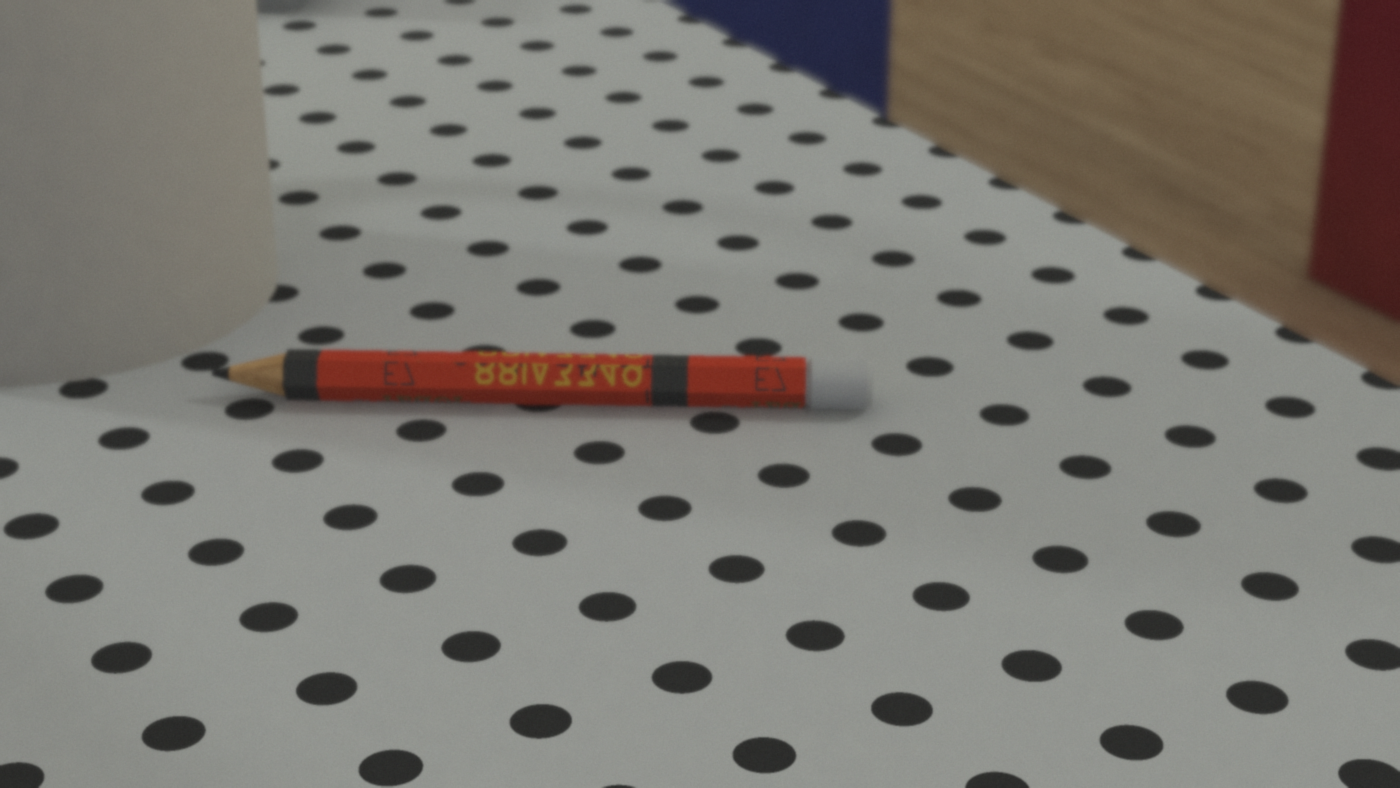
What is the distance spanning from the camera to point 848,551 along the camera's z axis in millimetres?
364

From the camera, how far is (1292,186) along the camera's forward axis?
2636 mm

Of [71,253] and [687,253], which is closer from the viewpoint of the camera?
[71,253]

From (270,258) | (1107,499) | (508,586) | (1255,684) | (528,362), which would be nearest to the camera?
(1255,684)

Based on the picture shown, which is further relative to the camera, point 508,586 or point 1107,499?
point 1107,499

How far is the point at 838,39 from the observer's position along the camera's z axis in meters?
2.151

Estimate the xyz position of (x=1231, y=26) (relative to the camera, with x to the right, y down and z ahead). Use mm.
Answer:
(681, -471, 3146)

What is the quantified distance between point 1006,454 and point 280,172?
18.5 cm

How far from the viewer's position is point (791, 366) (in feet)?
1.320

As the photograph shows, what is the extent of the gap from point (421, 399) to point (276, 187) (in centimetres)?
10.8

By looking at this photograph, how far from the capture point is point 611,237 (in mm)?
473

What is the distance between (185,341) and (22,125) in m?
0.049

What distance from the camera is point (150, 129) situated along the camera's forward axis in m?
0.406

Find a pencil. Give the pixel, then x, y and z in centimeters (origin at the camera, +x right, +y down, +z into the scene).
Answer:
(560,378), at (-2.3, -0.3, 40.3)

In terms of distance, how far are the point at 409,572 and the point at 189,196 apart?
0.094 metres

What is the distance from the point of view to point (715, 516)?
37.3cm

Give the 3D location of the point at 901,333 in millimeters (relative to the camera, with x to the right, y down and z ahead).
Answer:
(36, -11, 433)

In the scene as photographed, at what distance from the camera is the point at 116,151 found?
1.322 feet
